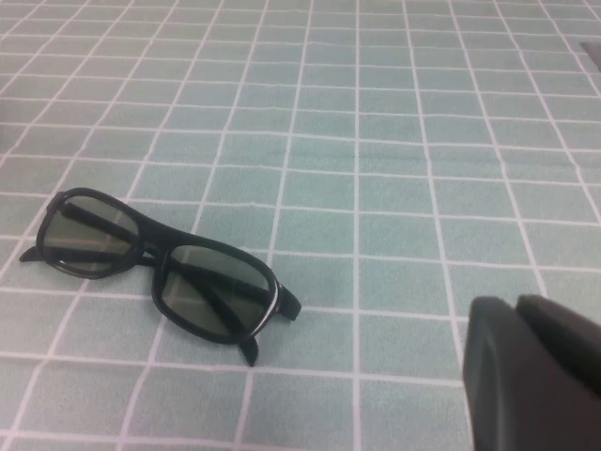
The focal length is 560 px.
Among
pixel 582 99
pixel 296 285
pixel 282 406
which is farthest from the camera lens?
pixel 582 99

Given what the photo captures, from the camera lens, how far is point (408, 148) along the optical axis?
1.316ft

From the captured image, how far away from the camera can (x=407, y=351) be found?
0.269 metres

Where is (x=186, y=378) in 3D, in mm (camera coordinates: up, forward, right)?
(-66, 256, -48)

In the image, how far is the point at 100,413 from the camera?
243 millimetres

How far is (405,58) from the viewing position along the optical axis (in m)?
0.513

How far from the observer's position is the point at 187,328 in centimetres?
27.5

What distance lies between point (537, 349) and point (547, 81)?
45.0 cm

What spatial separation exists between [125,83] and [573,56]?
1.304 ft

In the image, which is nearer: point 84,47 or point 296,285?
point 296,285

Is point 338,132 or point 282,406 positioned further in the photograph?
point 338,132

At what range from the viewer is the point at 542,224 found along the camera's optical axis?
34.1cm

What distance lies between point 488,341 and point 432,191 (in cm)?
27.0

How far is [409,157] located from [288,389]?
20.3cm

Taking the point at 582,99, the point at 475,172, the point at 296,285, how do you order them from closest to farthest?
the point at 296,285, the point at 475,172, the point at 582,99

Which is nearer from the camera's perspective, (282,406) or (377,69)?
(282,406)

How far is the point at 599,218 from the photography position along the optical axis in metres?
0.345

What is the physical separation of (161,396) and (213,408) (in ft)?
0.079

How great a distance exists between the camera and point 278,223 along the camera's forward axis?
33.9cm

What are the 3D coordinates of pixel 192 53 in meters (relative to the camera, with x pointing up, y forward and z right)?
(0.162, 0.516, -0.090)

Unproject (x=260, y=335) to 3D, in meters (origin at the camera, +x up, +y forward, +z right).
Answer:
(-0.051, 0.276, -0.016)

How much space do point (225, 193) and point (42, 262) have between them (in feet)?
0.372

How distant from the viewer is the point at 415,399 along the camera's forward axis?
0.821ft
